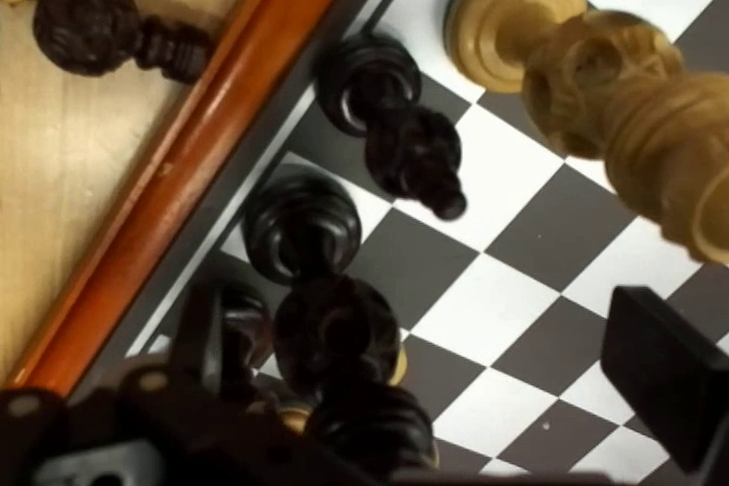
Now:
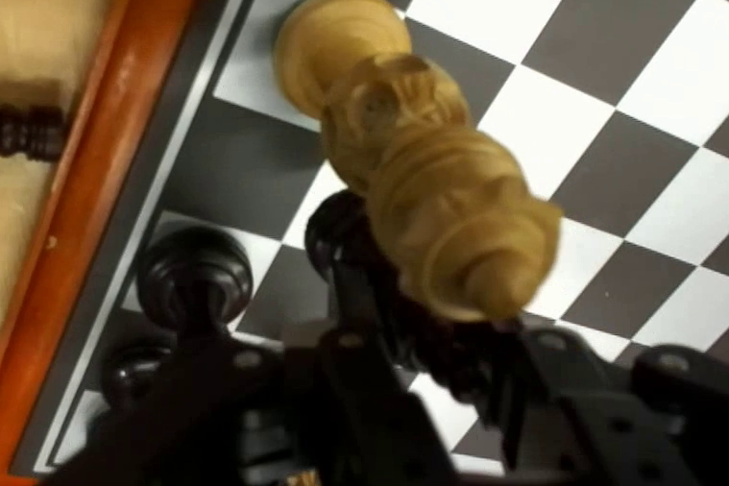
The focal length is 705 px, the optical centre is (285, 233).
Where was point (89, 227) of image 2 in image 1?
[209, 158]
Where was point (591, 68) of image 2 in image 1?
[725, 72]
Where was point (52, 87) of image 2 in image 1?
[198, 8]
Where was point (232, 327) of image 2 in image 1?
hidden
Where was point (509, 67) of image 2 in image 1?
hidden
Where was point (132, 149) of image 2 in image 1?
[273, 81]
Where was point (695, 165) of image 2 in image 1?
out of view
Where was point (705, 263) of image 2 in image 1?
out of view
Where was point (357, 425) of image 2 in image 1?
on the gripper
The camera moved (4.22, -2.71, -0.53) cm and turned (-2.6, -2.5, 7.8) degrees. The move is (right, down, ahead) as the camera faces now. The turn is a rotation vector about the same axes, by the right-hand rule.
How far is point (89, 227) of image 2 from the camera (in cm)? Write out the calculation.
Same point in image 1: (209, 158)
Lens distortion: small
Without the rotation = (209, 158) rotated by (2.6, 2.5, -7.8) degrees = (228, 135)
Parallax in x = 228 - 89 = 139 px
Pixels from centre = 228 - 285 = -57 px
Depth = (focal length * move right - pixels from centre * move ahead) / parallax = (705 * 4.22 - (-57) * (-0.53)) / 139 = (2975.1 - 30.21) / 139 = 2944.89 / 139 = 21.2 cm
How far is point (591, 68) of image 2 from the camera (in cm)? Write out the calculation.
Same point in image 1: (725, 72)
Lens distortion: small
Without the rotation = (725, 72) rotated by (2.6, 2.5, -7.8) degrees = (746, -30)
Parallax in x = 746 - 591 = 155 px
Pixels from centre = 746 - 285 = 461 px
Depth = (focal length * move right - pixels from centre * move ahead) / parallax = (705 * 4.22 - 461 * (-0.53)) / 155 = (2975.1 - (-244.33)) / 155 = 3219.43 / 155 = 20.8 cm
